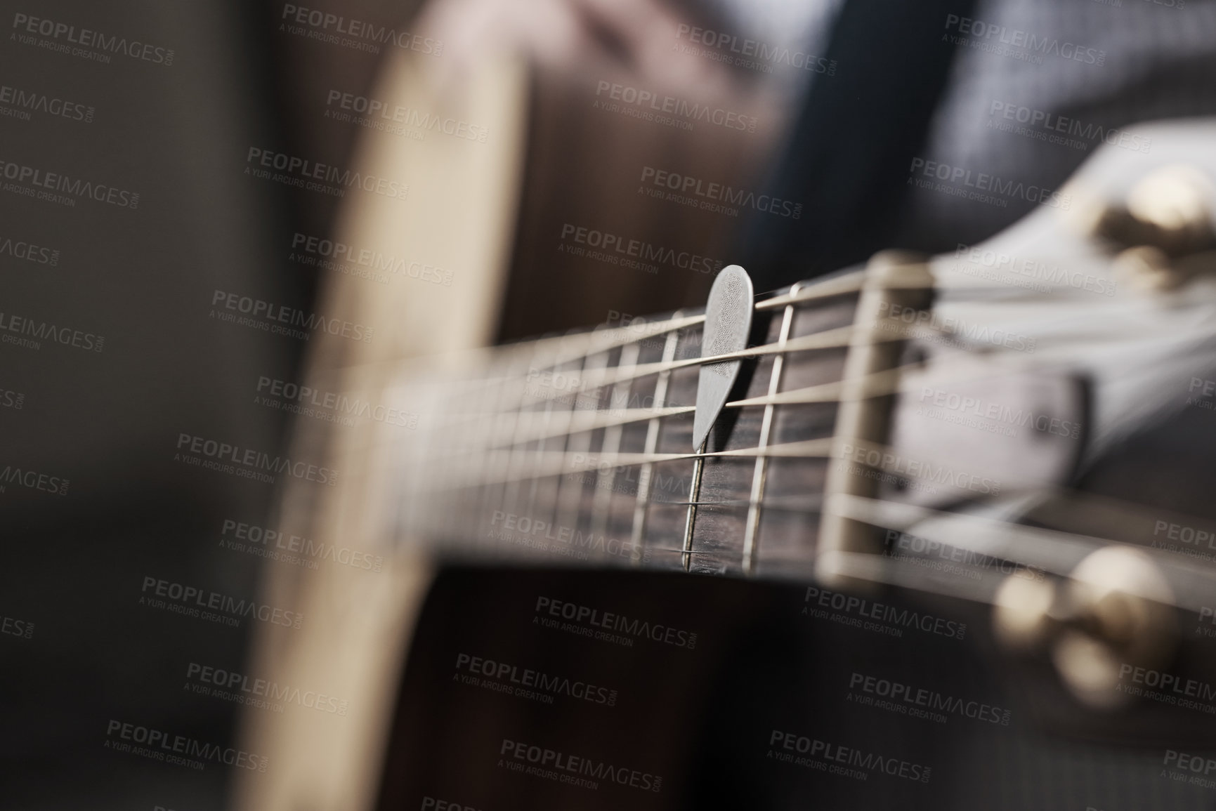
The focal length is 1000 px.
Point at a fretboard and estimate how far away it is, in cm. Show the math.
Position in the image: (633, 444)
Opposite edges: (407, 491), (834, 407)
Size in pixels = sqrt((834 - 407)**2 + (491 - 407)**2) = 435 px
True size ~ 7.9 cm
Depth = focal length * true size / size in pixels = 1000 * 7.9 / 435 = 18.2 cm
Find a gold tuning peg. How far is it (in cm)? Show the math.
Position in the image: (1092, 621)
Opposite edges: (995, 626), (1175, 619)
Size in pixels = sqrt((1175 - 995)**2 + (626 - 619)**2) = 180 px
True size ~ 2.4 cm
Depth = focal length * true size / size in pixels = 1000 * 2.4 / 180 = 13.3 cm
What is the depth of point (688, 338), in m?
0.167
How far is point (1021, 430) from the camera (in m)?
0.143
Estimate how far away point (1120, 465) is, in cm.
14.1
